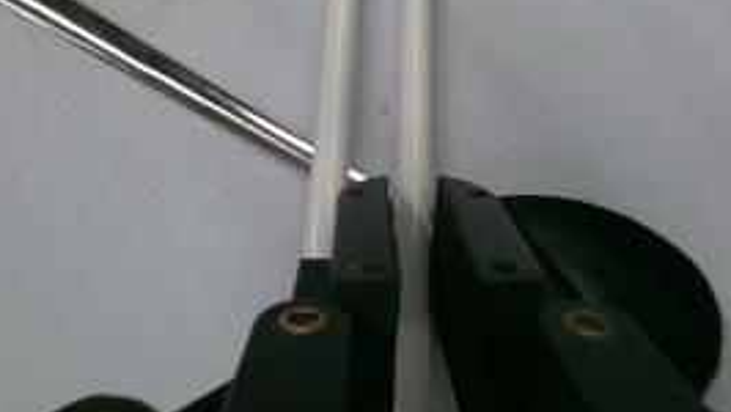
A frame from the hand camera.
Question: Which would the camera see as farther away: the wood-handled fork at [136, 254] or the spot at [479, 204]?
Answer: I can't tell, because I don't see any wood-handled fork.

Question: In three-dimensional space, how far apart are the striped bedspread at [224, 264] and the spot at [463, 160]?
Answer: I can't see the striped bedspread here.

Question: Work out how far the spot at [663, 1] is from the camera's viewpoint.
Answer: About 12.7 centimetres.

Question: Say the depth of the thin metal rod at [111, 45].
Answer: The depth is 12.6 centimetres.

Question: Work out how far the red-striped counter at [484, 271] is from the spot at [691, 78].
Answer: No red-striped counter in view, so I can't say.

